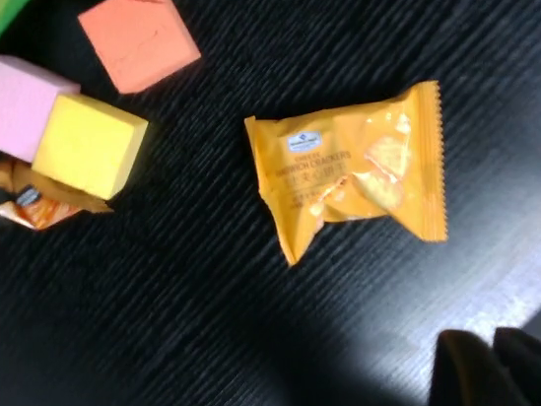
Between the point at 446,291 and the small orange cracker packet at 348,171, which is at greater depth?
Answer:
point at 446,291
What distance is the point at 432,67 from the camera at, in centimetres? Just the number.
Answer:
27.8
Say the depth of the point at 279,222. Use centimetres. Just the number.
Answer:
27.1
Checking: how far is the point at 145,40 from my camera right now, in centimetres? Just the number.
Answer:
25.6
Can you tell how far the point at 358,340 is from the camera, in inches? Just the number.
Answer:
12.0
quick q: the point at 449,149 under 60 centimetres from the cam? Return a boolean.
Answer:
True
